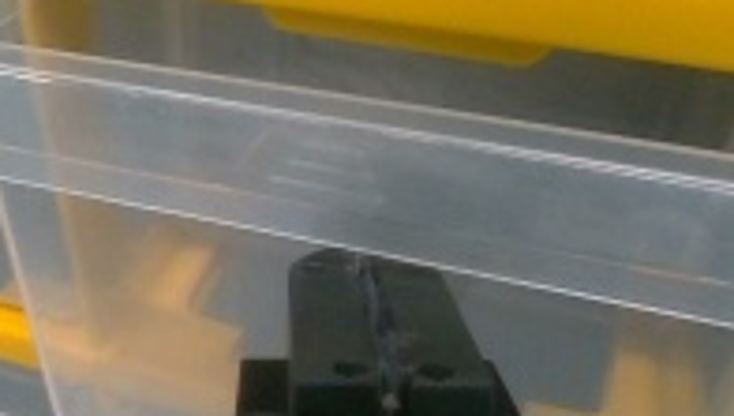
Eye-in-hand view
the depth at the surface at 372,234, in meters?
0.086
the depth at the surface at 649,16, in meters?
0.101
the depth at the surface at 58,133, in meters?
0.108
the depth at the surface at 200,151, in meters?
0.089
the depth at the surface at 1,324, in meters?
0.174
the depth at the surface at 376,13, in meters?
0.109
